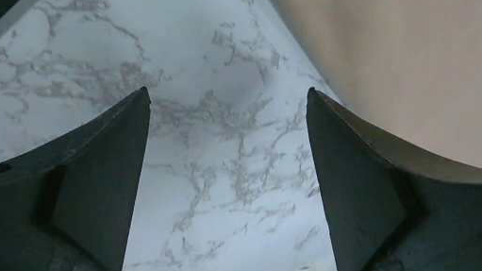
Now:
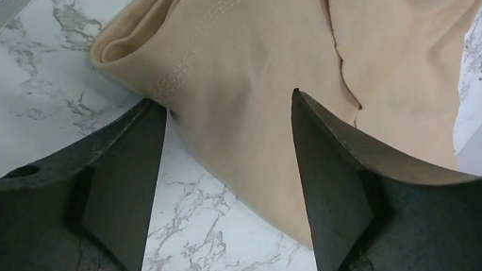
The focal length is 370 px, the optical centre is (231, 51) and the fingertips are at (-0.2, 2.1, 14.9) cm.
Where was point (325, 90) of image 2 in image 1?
[472, 17]
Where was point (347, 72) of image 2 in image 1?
out of view
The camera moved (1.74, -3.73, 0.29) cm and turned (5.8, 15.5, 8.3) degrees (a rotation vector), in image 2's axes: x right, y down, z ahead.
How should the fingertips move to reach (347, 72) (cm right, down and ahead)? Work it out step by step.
In image 1: out of view, so can't triangulate
Depth by eye ≈ 22.5 cm
Right of the camera = (x - centre x) × depth / focal length = (347 - 231) × 22.5 / 370 = 7.1 cm
Down from the camera = (y - centre y) × depth / focal length = (72 - 51) × 22.5 / 370 = 1.3 cm
From the fingertips = (right, down, depth) - fingertips = (7.1, 1.3, 22.5) - (-0.2, 2.1, 14.9) = (7.3, -0.8, 7.6) cm
Between the fingers? no
